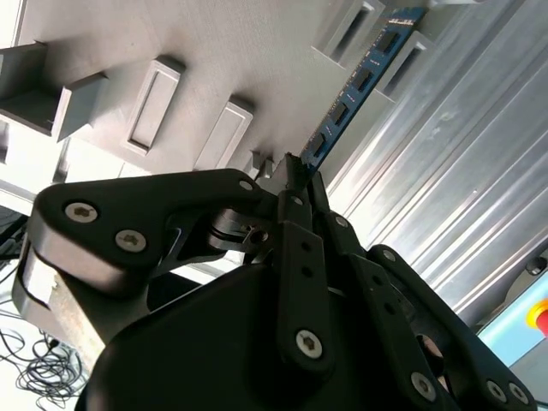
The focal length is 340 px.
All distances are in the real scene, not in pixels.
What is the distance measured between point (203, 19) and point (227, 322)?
176mm

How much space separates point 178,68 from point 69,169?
0.374 ft

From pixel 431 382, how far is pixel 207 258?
0.073m

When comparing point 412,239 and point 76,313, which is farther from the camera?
point 412,239

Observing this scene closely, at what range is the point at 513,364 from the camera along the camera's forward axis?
0.306 meters

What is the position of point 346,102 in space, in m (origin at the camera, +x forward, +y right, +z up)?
(0.152, 0.033, 0.045)

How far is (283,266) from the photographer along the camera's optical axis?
8.5 cm

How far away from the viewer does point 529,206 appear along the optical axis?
26.7 cm

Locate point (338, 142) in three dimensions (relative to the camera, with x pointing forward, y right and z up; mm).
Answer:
(227, 44, 40)

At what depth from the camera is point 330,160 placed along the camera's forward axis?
0.769 ft

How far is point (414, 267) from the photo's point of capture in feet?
0.963

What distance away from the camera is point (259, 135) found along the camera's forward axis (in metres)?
0.224

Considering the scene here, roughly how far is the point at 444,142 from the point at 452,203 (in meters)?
0.053

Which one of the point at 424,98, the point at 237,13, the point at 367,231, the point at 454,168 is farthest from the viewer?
the point at 367,231

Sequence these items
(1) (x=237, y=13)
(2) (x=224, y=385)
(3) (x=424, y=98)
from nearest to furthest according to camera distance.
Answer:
(2) (x=224, y=385) < (1) (x=237, y=13) < (3) (x=424, y=98)

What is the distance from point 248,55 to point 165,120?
66 mm

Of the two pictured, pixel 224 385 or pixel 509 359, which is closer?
pixel 224 385

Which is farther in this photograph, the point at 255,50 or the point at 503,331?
the point at 503,331

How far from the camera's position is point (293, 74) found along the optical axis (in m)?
0.205

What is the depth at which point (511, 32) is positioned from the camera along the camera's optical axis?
0.203m

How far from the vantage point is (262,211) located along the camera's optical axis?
11.8 centimetres

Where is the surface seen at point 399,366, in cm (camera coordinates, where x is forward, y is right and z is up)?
(7.0, 2.6, -3.4)

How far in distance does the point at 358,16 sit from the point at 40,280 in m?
0.177
